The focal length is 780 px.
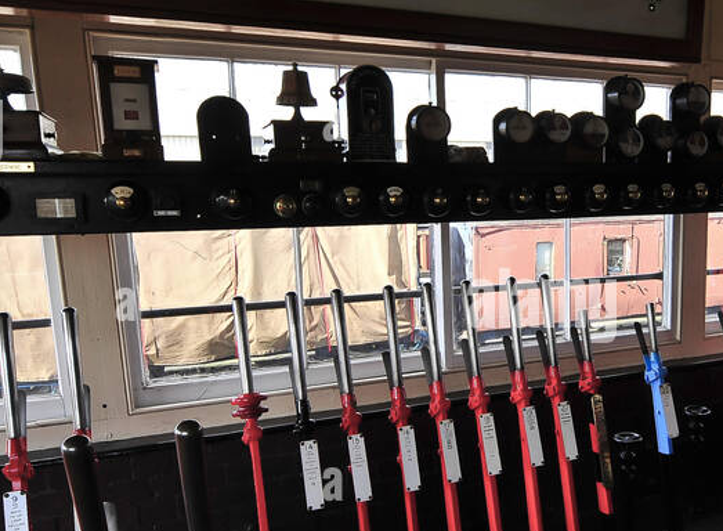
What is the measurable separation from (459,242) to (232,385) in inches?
54.1

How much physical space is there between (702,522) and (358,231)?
256cm

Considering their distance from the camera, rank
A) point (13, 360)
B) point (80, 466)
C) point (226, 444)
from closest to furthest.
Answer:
1. point (80, 466)
2. point (13, 360)
3. point (226, 444)

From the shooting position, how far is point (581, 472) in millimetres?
4260

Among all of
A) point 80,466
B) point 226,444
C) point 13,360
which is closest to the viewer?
point 80,466

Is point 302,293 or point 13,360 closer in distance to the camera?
point 13,360

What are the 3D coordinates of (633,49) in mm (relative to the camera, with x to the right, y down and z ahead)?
(1053, -828, 2965)

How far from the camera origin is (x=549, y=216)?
2.98 metres

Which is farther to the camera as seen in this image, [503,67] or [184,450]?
[503,67]

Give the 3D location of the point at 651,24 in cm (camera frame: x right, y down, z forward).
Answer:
(112, -92, 297)

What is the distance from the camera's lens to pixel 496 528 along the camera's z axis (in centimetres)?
283

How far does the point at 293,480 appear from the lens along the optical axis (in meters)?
3.81

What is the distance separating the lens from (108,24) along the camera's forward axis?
3.71 metres

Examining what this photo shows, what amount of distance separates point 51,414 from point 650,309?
2695mm

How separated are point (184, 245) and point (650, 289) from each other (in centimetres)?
271

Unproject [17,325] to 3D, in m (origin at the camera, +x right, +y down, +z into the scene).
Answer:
(-1.47, 0.30, 3.91)

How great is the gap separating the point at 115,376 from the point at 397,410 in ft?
5.16

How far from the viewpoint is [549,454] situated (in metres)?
4.13

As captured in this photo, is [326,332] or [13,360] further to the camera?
[326,332]

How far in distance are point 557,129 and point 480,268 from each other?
1.79 meters

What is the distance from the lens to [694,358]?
4606mm

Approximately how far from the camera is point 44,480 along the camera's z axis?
3643 millimetres

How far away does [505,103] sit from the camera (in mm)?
4414
